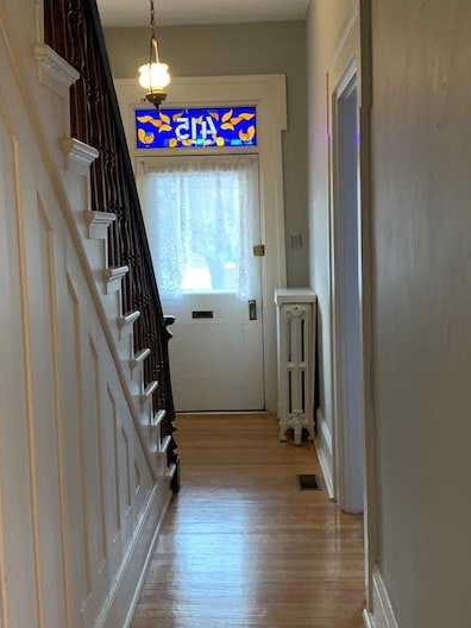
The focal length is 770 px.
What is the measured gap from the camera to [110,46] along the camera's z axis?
5131 mm

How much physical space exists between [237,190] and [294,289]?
80 centimetres

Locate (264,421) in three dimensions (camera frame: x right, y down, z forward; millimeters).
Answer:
(195, 721, 5160)

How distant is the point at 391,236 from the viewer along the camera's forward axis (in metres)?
2.05

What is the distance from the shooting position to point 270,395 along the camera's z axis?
17.7 feet

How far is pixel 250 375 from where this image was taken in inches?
213

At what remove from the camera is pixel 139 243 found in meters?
3.13

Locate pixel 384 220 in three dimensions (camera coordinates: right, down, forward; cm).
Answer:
(42, -26, 216)

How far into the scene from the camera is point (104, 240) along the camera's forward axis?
233cm

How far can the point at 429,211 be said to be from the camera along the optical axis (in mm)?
1580

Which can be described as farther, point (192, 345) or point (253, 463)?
point (192, 345)

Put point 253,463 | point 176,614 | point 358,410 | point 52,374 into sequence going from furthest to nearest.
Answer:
1. point 253,463
2. point 358,410
3. point 176,614
4. point 52,374

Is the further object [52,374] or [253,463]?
[253,463]

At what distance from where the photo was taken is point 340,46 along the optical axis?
9.68 feet

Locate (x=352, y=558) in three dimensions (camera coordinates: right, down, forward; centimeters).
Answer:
(46, 96, 303)

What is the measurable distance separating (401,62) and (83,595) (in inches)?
62.0

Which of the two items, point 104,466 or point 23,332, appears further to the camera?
point 104,466

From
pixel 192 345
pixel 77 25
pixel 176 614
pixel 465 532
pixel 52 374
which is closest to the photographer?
pixel 465 532

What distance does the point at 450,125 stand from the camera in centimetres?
140

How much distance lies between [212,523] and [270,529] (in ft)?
0.88

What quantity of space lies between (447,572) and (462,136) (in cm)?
83

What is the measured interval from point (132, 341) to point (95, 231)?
0.75 m

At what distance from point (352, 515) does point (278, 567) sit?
2.06ft
